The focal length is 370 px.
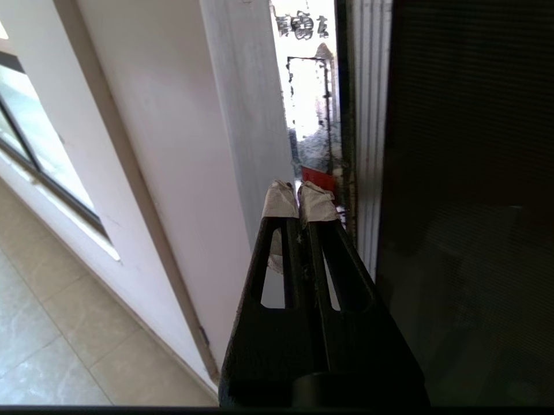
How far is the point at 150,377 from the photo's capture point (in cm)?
155.6

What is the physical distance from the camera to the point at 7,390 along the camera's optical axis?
1.60 meters

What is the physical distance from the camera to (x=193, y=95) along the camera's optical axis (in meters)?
0.52

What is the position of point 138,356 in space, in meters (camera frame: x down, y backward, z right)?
(0.669, -1.639, -0.626)

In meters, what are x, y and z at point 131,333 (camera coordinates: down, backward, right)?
(0.598, -1.733, -0.695)

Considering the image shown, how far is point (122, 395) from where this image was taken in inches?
59.75

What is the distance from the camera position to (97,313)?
1847 millimetres

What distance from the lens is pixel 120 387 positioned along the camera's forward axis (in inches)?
60.67

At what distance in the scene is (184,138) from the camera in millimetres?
593

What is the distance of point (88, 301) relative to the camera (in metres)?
1.91

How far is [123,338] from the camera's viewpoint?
172.5cm

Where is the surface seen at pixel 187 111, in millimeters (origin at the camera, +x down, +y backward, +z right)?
(-142, -546, -134)

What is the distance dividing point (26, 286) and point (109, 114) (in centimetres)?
181.4
